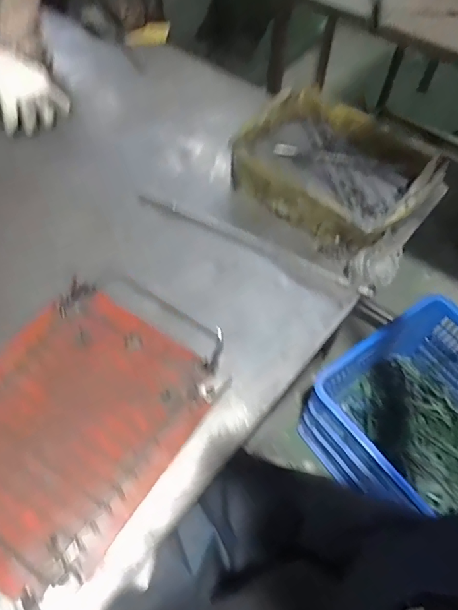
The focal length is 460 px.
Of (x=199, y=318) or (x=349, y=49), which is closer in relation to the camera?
(x=199, y=318)

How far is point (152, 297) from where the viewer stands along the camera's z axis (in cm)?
57.7

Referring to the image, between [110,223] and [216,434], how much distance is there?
13.45 inches

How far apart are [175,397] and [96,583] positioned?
0.646 ft

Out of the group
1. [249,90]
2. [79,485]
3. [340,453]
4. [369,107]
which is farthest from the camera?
[369,107]

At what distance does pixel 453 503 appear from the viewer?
3.418 feet

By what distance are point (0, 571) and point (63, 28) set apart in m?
0.957

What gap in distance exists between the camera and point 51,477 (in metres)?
0.471

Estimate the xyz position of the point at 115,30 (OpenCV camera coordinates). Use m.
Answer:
(-0.218, -0.523, 0.887)

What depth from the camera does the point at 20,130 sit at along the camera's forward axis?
2.479ft

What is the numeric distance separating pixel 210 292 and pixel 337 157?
0.874 ft

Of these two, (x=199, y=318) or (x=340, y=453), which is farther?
(x=340, y=453)

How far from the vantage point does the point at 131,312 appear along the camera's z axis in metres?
0.563

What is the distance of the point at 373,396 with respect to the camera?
4.050ft

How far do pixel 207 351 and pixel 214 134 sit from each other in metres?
0.392

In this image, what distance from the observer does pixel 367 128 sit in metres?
0.693

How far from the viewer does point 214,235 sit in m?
0.648

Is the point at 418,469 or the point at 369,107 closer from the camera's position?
the point at 418,469

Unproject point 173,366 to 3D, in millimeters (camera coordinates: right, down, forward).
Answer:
(-64, 72, 531)

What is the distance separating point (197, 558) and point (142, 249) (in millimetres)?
499

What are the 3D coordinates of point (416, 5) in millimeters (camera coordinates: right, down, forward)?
(354, -567, 902)

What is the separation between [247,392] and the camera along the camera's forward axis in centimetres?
54.0

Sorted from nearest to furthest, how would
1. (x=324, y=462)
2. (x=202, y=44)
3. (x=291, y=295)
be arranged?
(x=291, y=295)
(x=324, y=462)
(x=202, y=44)
